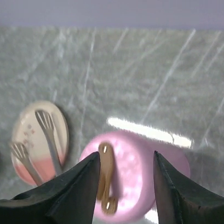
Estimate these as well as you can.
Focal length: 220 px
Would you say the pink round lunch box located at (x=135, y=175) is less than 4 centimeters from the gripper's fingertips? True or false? False
